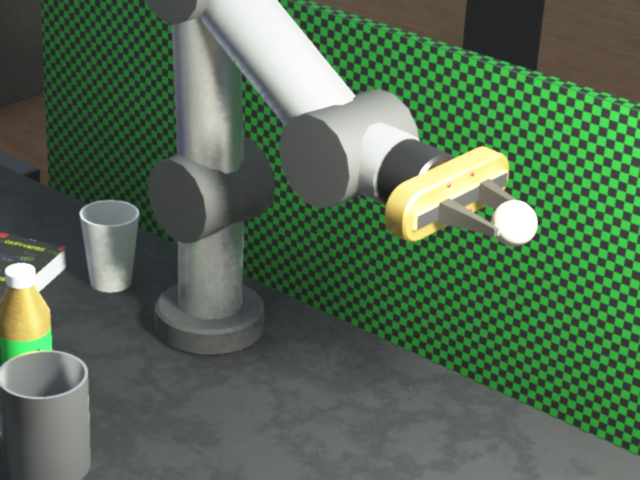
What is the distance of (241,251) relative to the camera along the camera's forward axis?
68.07 inches

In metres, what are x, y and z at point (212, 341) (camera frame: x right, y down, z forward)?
(-0.123, 0.116, 1.724)

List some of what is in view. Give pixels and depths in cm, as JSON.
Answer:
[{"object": "cup", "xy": [110, 243], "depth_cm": 181.5}]

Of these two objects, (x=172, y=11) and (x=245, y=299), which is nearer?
(x=172, y=11)

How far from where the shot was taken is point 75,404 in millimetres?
1472

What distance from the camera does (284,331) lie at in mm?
1792

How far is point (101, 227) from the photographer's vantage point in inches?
70.97

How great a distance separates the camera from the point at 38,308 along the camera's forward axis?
155.6 cm

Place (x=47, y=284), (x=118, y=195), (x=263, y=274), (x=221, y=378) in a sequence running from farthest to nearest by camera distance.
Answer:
(x=118, y=195)
(x=263, y=274)
(x=47, y=284)
(x=221, y=378)

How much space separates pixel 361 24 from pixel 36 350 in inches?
23.77

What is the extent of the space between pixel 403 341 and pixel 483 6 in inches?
70.16

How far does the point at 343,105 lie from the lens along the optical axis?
1.511 meters

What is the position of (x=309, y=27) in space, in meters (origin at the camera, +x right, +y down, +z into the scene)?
(-0.014, -0.274, 1.933)

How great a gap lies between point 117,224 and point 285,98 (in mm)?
429

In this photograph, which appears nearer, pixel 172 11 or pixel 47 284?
pixel 172 11

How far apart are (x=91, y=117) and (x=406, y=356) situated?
760 mm

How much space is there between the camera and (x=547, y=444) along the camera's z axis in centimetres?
161.0

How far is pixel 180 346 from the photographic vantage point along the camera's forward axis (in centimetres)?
173.5
